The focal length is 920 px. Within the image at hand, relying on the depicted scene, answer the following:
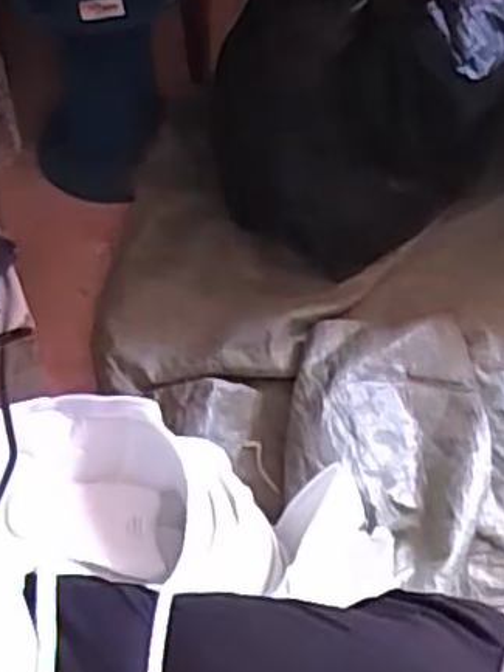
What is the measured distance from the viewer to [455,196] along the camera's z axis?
3.601 ft

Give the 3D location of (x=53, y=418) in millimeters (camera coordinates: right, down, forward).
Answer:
(-156, 64, 714)

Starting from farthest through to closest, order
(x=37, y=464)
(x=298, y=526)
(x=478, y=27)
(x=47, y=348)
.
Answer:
(x=47, y=348) → (x=478, y=27) → (x=298, y=526) → (x=37, y=464)

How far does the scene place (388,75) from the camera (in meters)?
0.973

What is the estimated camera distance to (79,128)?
1166 mm

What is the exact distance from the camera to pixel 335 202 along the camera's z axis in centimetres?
108.3

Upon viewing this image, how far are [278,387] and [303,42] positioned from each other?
38.4cm

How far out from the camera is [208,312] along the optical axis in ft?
3.480

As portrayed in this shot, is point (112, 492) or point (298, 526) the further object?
point (298, 526)

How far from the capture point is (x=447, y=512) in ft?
3.041

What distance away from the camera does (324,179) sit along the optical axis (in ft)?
3.486

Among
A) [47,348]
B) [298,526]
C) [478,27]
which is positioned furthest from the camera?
[47,348]

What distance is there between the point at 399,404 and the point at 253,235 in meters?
0.262

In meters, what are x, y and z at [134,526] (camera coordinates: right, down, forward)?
(-0.093, 0.149, 0.726)

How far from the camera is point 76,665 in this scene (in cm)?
41.5

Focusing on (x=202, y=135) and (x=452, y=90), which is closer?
(x=452, y=90)

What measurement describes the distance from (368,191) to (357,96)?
4.94 inches

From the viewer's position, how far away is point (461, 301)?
4.322 ft

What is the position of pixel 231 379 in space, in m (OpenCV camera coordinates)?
(-0.023, 0.047, 1.023)

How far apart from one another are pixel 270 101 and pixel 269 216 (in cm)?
13.6

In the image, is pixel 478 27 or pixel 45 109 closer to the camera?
pixel 478 27

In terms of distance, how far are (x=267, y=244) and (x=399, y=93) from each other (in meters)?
0.234

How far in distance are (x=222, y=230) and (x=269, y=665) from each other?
71.2 cm
